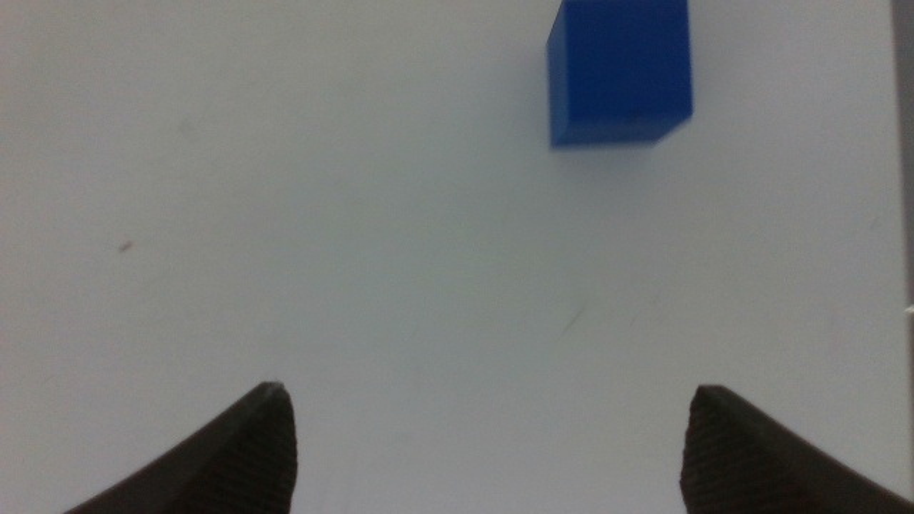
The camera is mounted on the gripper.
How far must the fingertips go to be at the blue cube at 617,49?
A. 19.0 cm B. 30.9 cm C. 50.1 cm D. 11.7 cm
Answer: A
